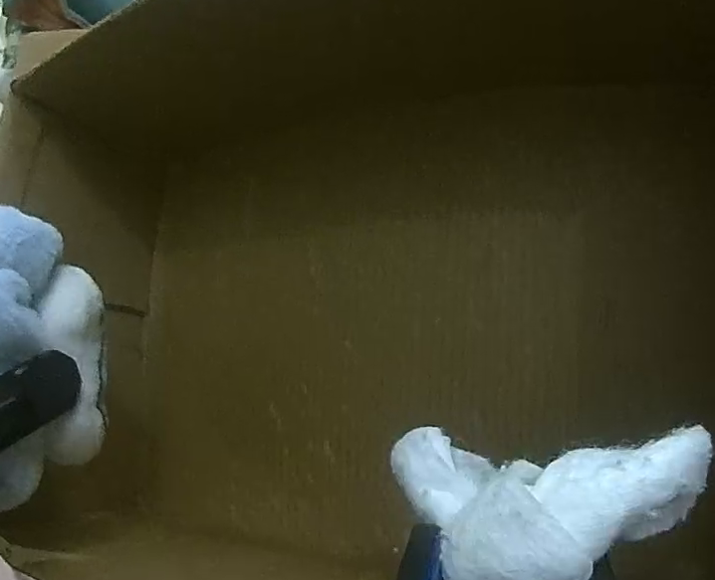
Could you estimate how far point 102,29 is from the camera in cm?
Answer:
19.4
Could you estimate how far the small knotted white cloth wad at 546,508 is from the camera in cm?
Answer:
9.8
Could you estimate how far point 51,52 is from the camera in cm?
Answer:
24.4
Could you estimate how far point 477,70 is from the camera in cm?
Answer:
21.1
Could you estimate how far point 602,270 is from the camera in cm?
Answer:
18.8
